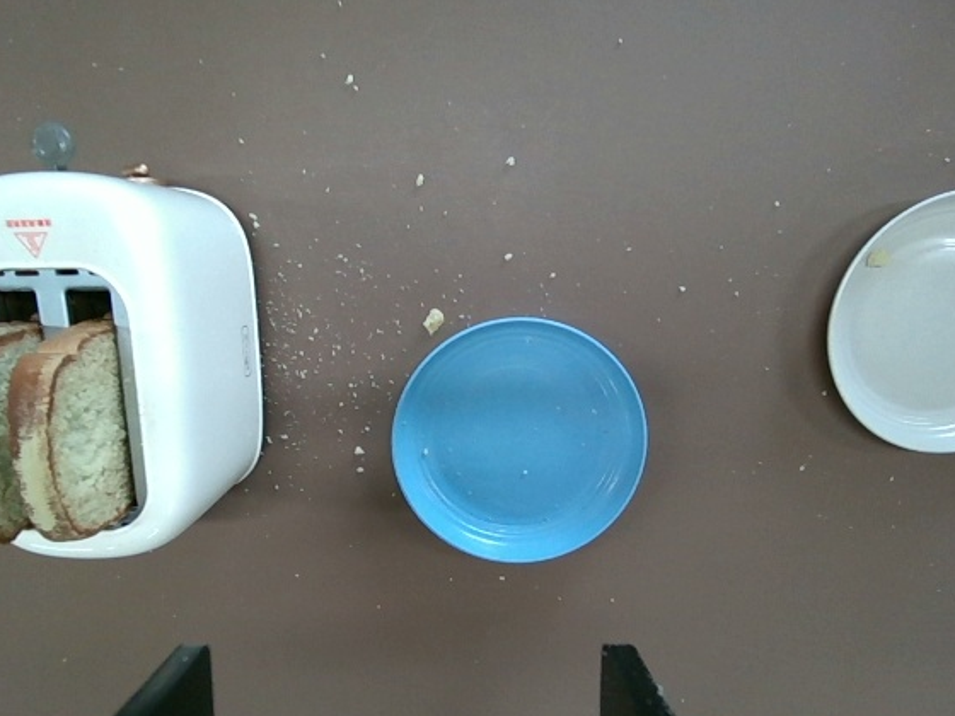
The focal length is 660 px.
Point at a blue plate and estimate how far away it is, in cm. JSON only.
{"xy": [519, 428], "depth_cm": 53.0}
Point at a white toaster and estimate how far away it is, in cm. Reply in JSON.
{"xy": [60, 248], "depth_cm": 34.9}
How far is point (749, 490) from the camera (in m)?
0.546
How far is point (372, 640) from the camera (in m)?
0.583
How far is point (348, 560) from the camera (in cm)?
56.5
